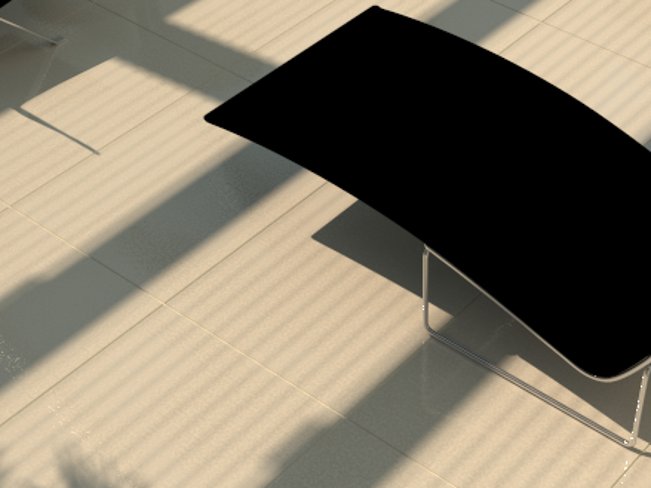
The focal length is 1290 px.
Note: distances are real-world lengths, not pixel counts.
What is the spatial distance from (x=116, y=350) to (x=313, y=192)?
3.38 ft

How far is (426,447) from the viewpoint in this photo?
13.1 ft

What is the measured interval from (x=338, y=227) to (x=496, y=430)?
1.11 m

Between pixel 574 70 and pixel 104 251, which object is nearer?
pixel 104 251

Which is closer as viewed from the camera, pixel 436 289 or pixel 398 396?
pixel 398 396

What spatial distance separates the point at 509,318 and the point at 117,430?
4.44ft

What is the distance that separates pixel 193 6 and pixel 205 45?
31cm

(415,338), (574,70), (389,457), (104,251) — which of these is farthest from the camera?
(574,70)

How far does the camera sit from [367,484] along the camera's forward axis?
3887mm

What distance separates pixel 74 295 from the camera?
4.57m

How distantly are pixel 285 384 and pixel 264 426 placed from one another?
0.18 metres

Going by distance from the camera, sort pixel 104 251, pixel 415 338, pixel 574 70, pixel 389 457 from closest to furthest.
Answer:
pixel 389 457 < pixel 415 338 < pixel 104 251 < pixel 574 70

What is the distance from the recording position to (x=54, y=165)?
512 cm

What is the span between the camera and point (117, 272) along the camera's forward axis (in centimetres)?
465

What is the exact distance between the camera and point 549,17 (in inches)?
227

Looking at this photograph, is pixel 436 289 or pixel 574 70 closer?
pixel 436 289

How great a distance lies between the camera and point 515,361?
423cm

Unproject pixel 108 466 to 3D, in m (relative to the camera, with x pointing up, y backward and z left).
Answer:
(-0.69, -4.00, 0.66)

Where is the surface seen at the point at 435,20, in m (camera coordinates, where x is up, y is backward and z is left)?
(0.98, -5.78, -0.49)

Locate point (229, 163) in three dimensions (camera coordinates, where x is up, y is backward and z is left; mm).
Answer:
(302, -5083, 366)

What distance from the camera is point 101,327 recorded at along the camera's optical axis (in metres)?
4.45

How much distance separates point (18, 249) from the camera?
4.77 m

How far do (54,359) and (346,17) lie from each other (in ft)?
7.37
